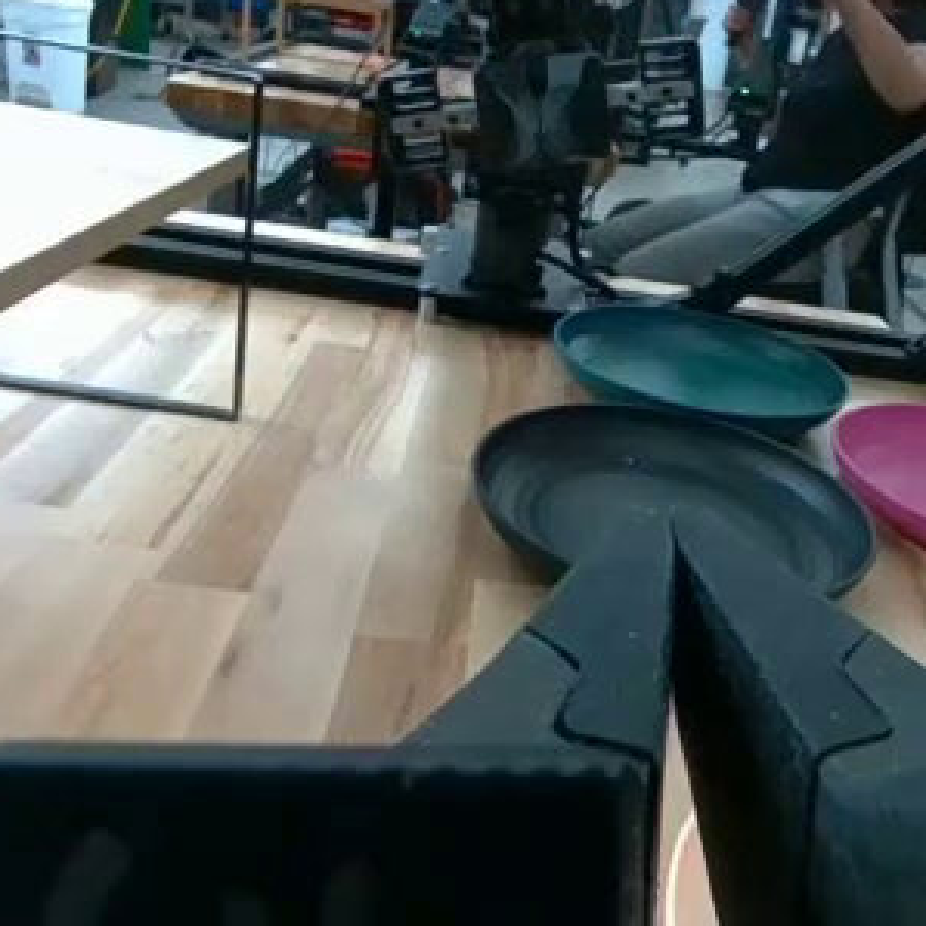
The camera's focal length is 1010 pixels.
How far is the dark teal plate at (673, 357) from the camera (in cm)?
67.3
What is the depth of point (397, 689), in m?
0.366
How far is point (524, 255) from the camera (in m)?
0.747
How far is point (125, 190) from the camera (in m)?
0.372
